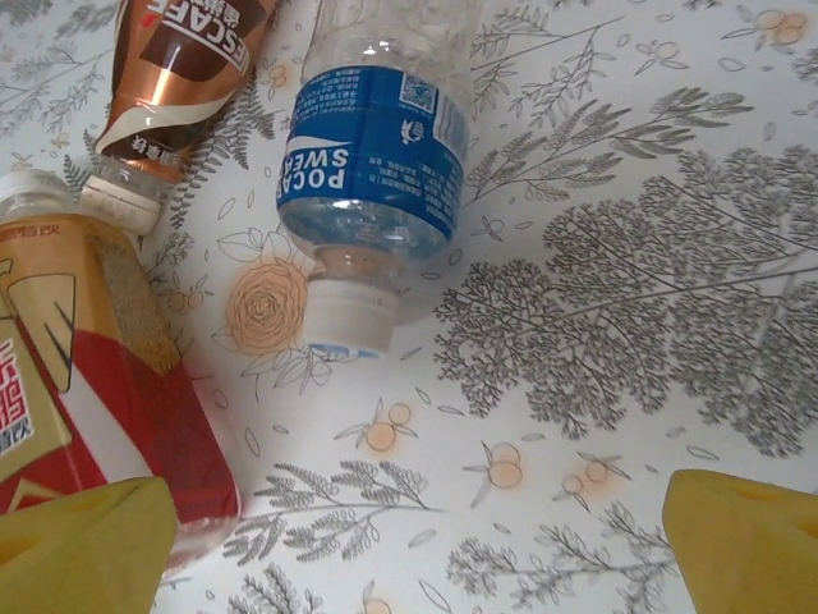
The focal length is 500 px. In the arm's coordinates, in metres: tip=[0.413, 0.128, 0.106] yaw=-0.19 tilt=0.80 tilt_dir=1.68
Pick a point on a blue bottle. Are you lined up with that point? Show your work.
Blue bottle: pixel (377, 155)
Going straight down, the gripper lands at: (491, 484)
Offset right in the picture: about -0.018 m
Offset up in the picture: about 0.095 m
Picture right, in the arm's axes = (cos(yaw), sin(yaw)) = (cos(-0.19), sin(-0.19)) = (0.982, -0.189)
Picture up, in the arm's axes = (-sin(yaw), cos(yaw)) = (0.189, 0.982)
Move = offset right * picture right + offset up * picture up = -0.018 * (0.982, -0.189) + 0.095 * (0.189, 0.982) = (0.000, 0.097) m
Target = tip + move = (0.413, 0.128) + (0.000, 0.097) = (0.413, 0.225) m
Length of the move = sqrt(0.000^2 + 0.097^2) = 0.097 m
Lined up (within 0.02 m)? 0.097 >= 0.02, so no
